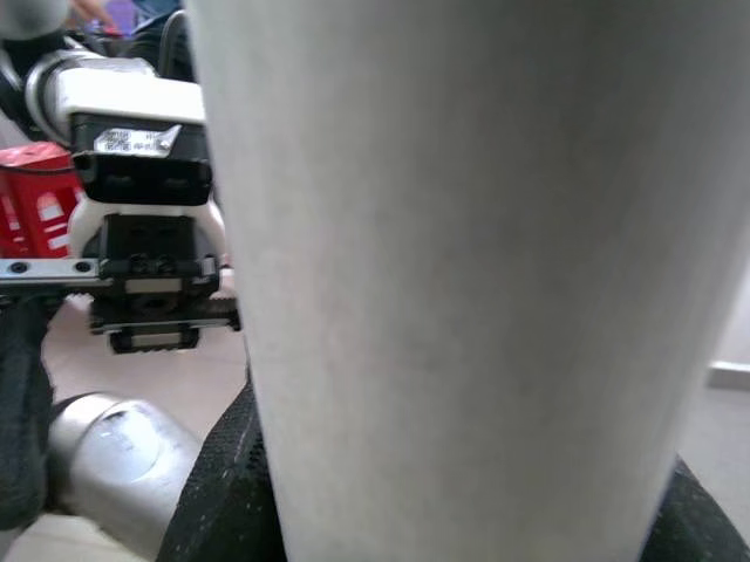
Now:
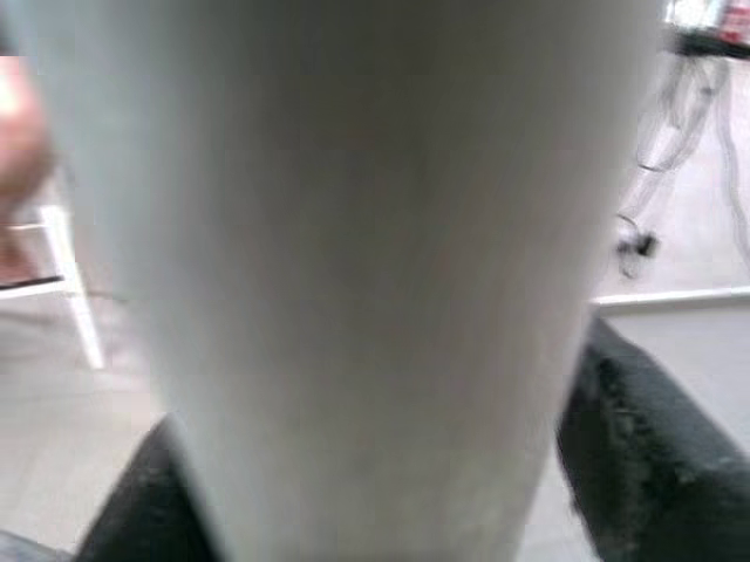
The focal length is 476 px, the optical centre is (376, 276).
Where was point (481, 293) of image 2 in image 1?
out of view
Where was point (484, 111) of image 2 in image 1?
out of view
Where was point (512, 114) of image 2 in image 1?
out of view
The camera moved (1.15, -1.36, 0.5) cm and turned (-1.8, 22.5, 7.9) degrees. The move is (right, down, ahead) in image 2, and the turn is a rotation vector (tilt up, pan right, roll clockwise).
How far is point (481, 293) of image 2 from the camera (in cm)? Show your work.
Same point in image 1: out of view, so can't triangulate
Depth ≈ 5.0 cm
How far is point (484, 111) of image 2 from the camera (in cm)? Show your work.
Same point in image 1: out of view, so can't triangulate
Depth ≈ 4.2 cm
